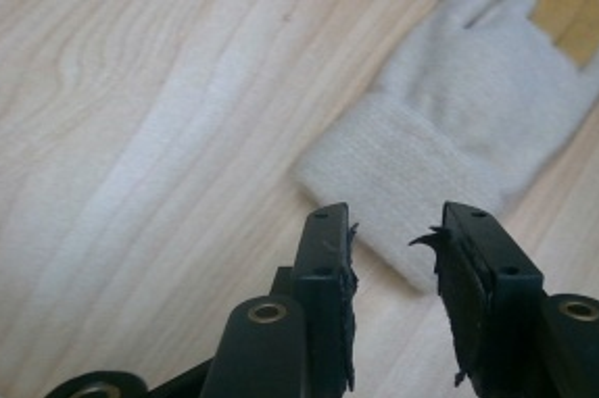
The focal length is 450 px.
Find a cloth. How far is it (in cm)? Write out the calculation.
Pixel: (474, 105)
Edge pixels: (395, 53), (534, 175)
Size in pixels = sqrt((534 - 395)^2 + (175 - 53)^2) = 185 px
Physical size ≈ 8.1 cm
Depth = focal length * physical size / size in pixels = 450 * 8.1 / 185 = 19.7 cm
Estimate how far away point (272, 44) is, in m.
0.197
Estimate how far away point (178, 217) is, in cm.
17.0
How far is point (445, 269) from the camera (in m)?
0.107
